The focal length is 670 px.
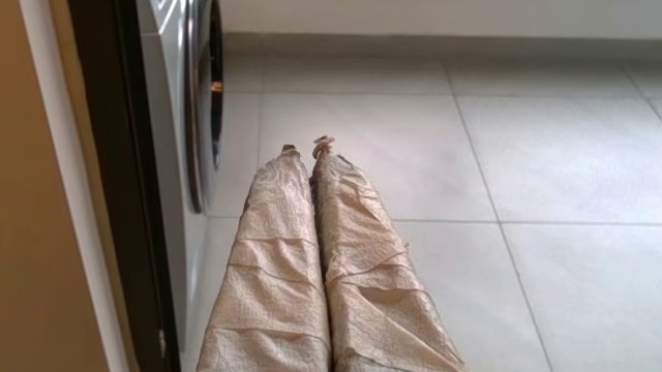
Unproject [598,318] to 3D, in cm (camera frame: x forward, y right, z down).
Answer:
(142.7, 53.5, 27.1)

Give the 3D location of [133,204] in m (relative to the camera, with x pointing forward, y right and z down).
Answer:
(0.658, -0.199, 0.018)

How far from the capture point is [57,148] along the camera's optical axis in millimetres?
521

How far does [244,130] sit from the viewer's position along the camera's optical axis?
1.773 meters

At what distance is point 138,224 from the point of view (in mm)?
677

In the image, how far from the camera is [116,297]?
0.735m

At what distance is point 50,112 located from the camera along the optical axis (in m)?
0.503

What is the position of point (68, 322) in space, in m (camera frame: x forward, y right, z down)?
(0.649, -0.266, 0.139)

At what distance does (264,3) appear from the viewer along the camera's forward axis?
2067 millimetres

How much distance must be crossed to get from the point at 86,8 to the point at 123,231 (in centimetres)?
25.0

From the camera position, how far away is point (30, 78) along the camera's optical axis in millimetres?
470

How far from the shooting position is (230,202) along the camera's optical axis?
1.583 metres

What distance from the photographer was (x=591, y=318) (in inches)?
56.10
